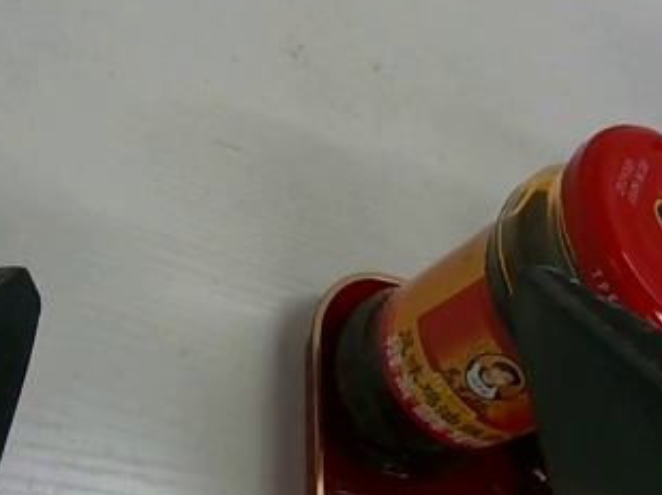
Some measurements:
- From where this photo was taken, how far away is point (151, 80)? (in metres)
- approx. 0.319 m
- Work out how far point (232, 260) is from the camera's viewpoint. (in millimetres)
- approx. 303 mm
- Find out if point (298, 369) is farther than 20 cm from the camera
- yes
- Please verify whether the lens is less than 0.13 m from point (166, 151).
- no
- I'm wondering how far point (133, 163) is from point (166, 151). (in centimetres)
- approx. 1.5 cm
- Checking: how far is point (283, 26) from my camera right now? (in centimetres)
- approx. 37.0 cm
